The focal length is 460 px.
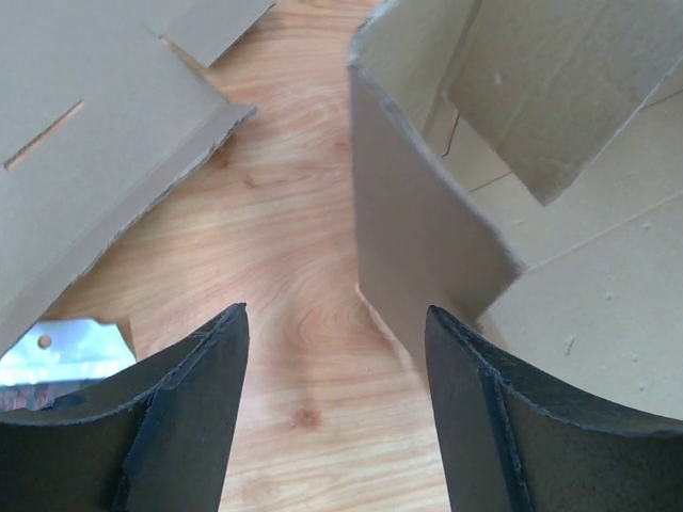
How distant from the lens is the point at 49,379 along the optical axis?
0.821 ft

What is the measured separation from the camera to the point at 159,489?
0.248 feet

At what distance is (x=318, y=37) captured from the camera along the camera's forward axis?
0.958 feet

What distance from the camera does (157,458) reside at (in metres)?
0.074

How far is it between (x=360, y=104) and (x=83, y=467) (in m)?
0.086

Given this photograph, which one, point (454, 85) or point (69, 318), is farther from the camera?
point (69, 318)

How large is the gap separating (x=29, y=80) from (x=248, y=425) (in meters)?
0.243

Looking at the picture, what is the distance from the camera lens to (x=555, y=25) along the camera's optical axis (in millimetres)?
119

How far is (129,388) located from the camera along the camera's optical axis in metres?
0.080

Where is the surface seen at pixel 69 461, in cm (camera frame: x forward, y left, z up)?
(5.1, 3.0, -2.3)

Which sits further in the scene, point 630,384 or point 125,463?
point 630,384

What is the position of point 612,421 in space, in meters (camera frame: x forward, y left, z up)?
(0.063, -0.037, -0.023)

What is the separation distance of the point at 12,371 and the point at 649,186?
0.393m

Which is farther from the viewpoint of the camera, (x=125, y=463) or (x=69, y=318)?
(x=69, y=318)

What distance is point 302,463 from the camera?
0.255 metres

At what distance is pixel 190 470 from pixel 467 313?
0.091m

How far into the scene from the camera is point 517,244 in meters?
0.279

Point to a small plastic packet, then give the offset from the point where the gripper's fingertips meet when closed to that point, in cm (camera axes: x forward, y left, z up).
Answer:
(40,357), offset (10.3, 16.5, -3.8)
